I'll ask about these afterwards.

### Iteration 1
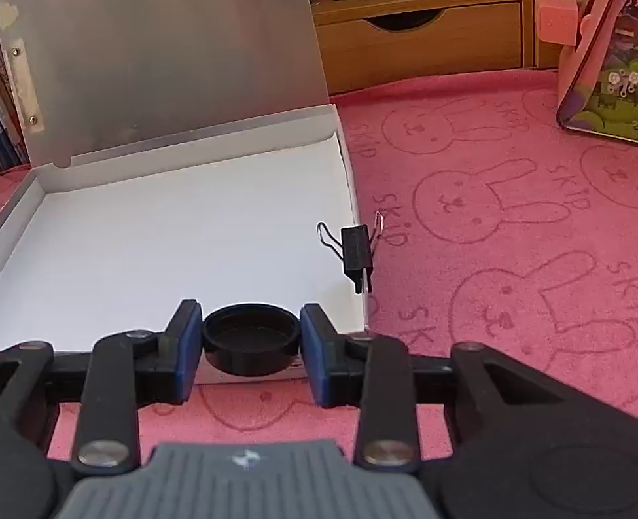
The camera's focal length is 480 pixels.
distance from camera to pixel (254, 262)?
0.315 metres.
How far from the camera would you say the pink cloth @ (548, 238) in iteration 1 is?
0.289 metres.
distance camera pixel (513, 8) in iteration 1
0.392 metres.

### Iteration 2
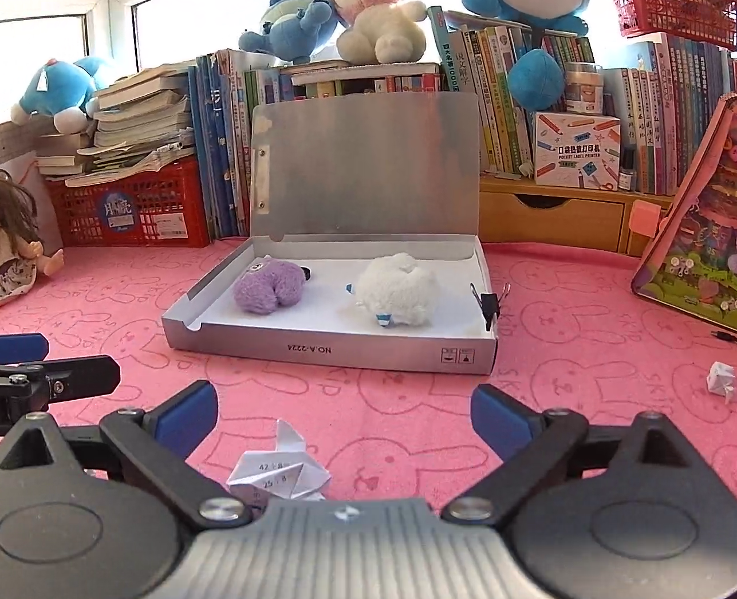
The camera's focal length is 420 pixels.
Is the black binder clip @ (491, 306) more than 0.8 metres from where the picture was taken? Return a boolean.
False

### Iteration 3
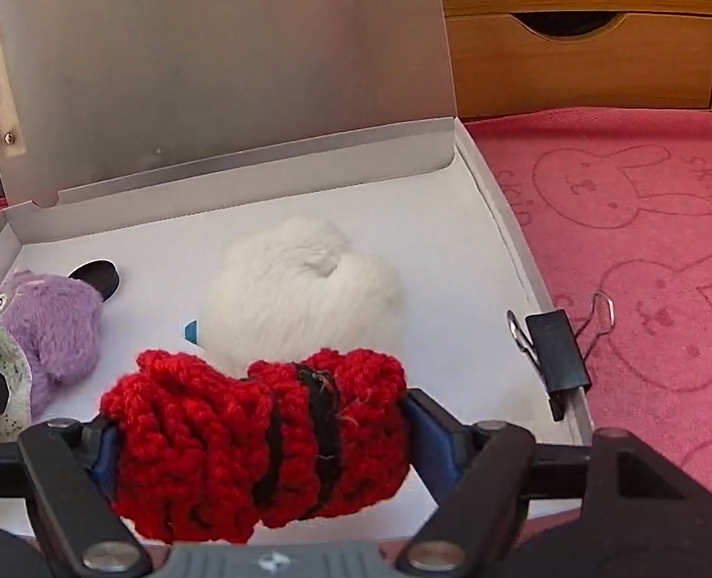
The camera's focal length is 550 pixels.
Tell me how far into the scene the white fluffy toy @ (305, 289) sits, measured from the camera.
0.204 metres.
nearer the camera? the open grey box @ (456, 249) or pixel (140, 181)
The open grey box @ (456, 249).
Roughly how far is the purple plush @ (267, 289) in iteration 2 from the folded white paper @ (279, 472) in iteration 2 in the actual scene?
0.247 metres.
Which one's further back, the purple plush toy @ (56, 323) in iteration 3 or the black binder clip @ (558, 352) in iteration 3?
The purple plush toy.

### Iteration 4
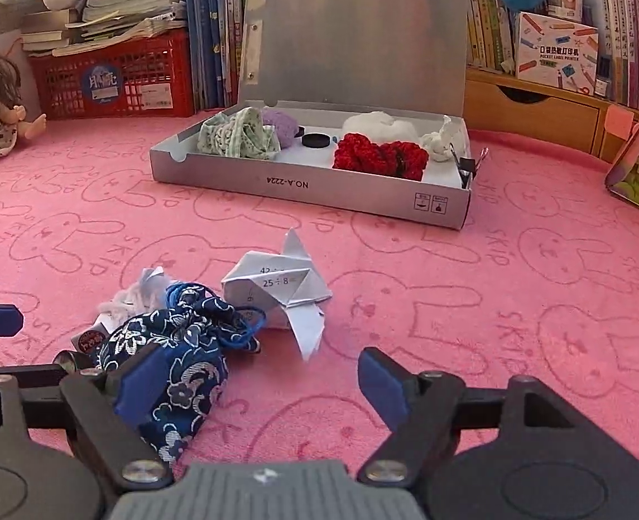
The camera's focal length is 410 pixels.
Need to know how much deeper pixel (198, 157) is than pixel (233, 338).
0.161 metres.
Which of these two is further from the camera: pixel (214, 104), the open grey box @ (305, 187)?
Pixel (214, 104).
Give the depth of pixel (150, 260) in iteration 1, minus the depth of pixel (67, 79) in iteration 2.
-0.192 metres.
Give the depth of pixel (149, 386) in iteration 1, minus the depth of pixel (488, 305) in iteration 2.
-0.269 metres.
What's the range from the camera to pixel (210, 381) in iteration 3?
0.113 metres.
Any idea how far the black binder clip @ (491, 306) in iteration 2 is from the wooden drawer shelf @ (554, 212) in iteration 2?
0.240 metres.
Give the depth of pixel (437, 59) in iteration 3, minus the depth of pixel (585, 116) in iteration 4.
-0.171 metres.
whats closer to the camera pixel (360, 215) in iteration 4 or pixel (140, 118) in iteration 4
Pixel (360, 215) in iteration 4.
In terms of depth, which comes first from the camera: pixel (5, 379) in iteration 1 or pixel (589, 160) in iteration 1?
Pixel (5, 379) in iteration 1.
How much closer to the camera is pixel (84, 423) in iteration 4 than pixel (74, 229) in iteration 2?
0.629 metres.
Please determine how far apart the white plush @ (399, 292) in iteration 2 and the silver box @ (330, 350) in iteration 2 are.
0.088 metres.
